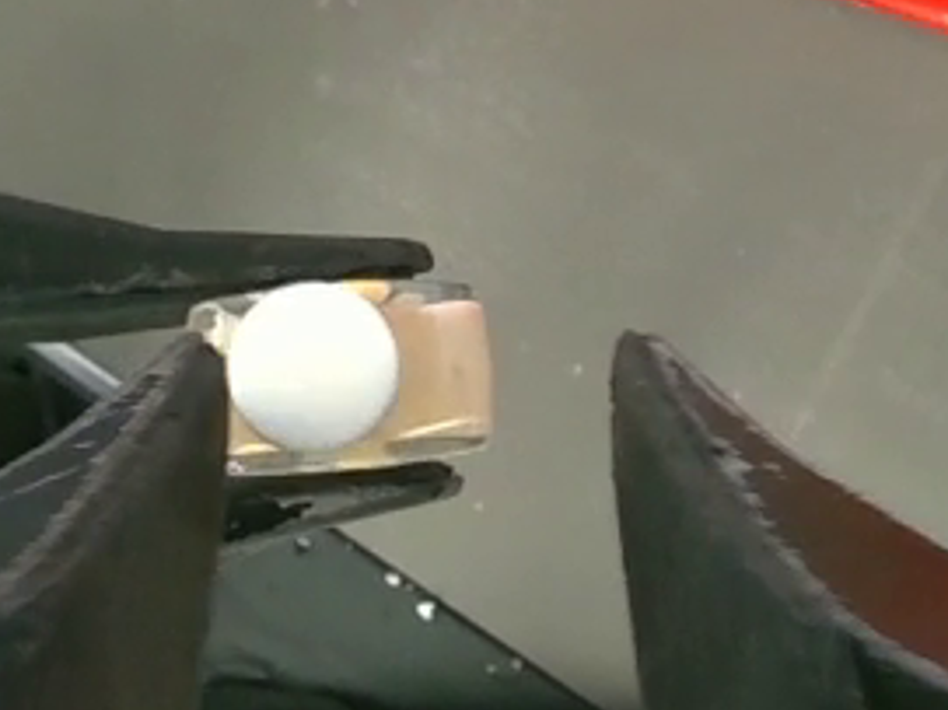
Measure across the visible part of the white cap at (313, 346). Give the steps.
Physical size ≈ 1.9 cm
Endpoints: (313, 285), (313, 452)
Size in the image = 452 − 285 = 167 px
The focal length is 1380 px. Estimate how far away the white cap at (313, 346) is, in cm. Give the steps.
Depth = focal length × physical size ÷ size in the image = 1380 × 1.9 ÷ 167 = 15.7 cm
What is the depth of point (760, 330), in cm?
47.2
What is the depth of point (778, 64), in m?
0.475
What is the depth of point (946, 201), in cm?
45.2
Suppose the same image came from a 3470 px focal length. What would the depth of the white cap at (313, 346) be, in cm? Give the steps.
Depth = focal length × physical size ÷ size in the image = 3470 × 1.9 ÷ 167 = 39.5 cm
